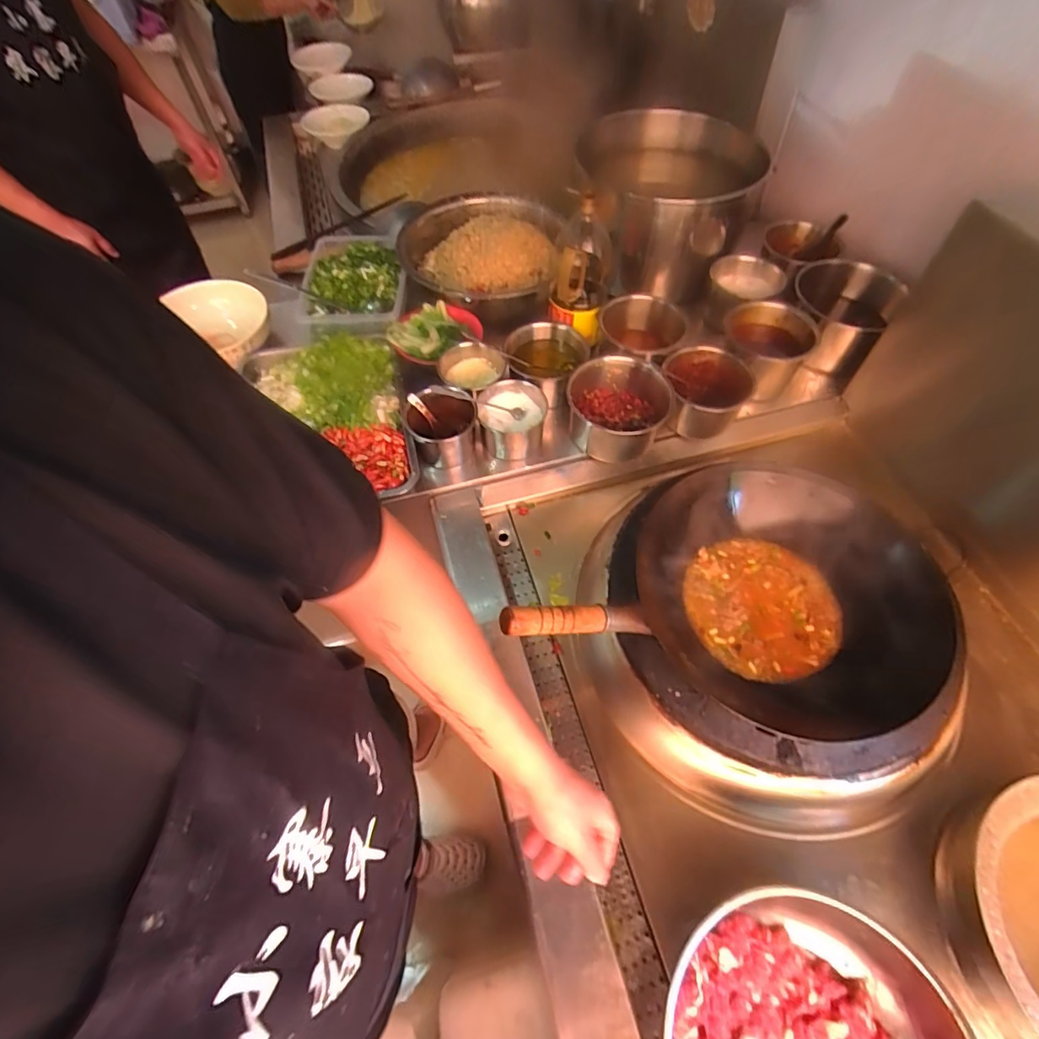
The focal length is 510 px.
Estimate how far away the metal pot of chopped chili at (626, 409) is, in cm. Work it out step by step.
Endpoints: (618, 355), (618, 463)
Actual size ≈ 18.4 cm
Size in the image = 463 - 355 = 108 px
Distance from the camera = focal length · actual size / size in the image = 510 · 18.4 / 108 = 86.9 cm
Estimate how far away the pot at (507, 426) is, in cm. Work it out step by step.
Endpoints: (511, 379), (511, 462)
Actual size ≈ 14.5 cm
Size in the image = 462 - 379 = 83 px
Distance from the camera = focal length · actual size / size in the image = 510 · 14.5 / 83 = 89.1 cm
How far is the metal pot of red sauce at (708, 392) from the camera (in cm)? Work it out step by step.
Endpoints: (707, 345), (707, 438)
Actual size ≈ 16.5 cm
Size in the image = 438 - 345 = 93 px
Distance from the camera = focal length · actual size / size in the image = 510 · 16.5 / 93 = 90.5 cm
